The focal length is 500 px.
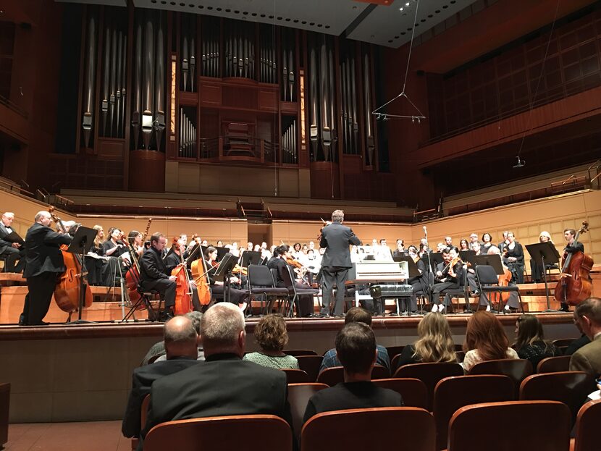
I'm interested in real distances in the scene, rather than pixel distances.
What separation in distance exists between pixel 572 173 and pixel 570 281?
22.8 ft

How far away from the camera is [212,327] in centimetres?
179

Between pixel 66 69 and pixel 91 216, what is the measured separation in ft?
17.5

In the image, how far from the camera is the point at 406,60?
1602 cm

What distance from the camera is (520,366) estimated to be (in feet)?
8.65

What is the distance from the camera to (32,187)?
42.4ft

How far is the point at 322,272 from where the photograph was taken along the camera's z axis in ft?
21.4

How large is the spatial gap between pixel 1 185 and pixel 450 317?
30.0ft

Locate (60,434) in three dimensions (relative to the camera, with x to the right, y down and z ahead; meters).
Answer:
(-1.78, 1.55, 3.71)

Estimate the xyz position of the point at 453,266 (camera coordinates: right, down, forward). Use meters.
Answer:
(2.51, 0.66, 8.20)

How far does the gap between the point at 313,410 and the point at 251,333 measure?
134 inches

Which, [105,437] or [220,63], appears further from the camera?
[220,63]

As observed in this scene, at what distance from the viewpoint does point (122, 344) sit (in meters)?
4.39

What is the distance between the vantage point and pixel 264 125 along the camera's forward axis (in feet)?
52.1

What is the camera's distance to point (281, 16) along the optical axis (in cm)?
1401

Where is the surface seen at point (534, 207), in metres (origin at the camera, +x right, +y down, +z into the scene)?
(5.67, -0.44, 12.11)

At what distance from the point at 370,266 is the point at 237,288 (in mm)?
2111

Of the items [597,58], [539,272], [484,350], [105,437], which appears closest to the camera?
[484,350]

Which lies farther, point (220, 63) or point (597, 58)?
point (220, 63)

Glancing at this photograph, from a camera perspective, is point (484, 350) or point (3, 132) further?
point (3, 132)

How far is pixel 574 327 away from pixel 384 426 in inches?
214

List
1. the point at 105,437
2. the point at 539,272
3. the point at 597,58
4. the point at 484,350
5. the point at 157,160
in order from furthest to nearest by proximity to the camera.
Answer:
1. the point at 157,160
2. the point at 597,58
3. the point at 539,272
4. the point at 105,437
5. the point at 484,350

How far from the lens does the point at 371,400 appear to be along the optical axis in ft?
5.45
